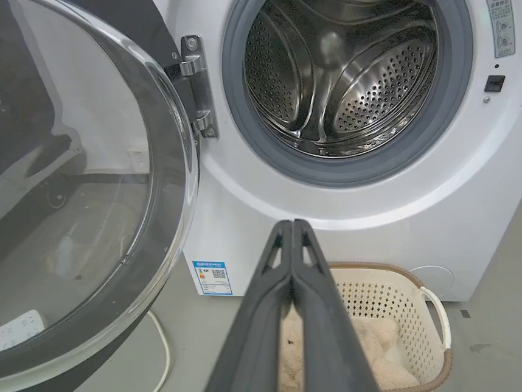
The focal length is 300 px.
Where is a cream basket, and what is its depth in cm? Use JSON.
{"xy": [382, 291], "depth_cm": 59.2}
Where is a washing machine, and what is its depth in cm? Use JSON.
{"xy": [390, 140], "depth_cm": 48.4}
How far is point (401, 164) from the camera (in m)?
0.473
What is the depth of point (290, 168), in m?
0.491
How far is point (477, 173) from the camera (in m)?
0.450
